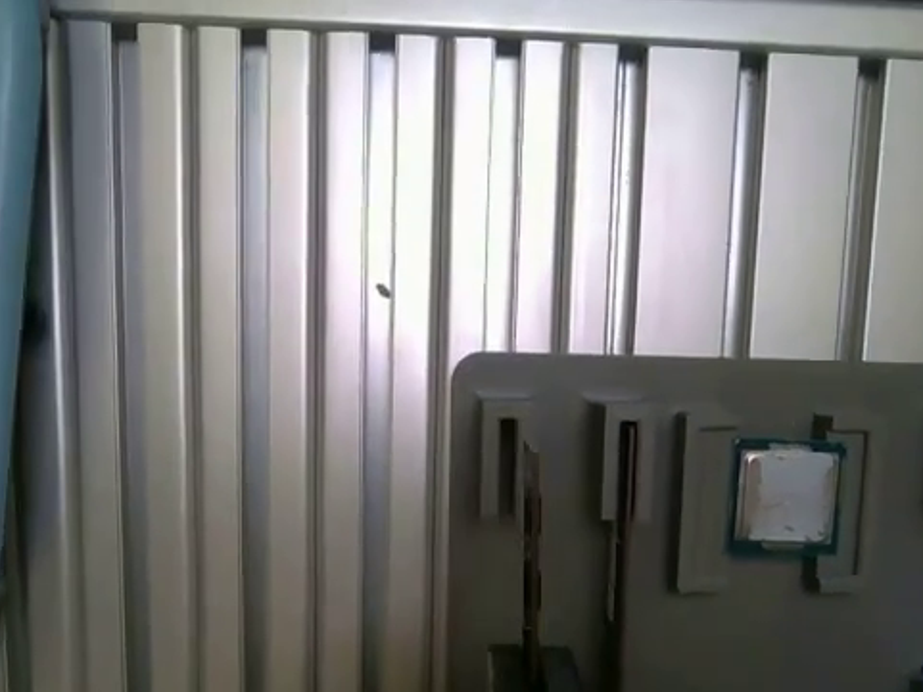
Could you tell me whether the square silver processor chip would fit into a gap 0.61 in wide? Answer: No
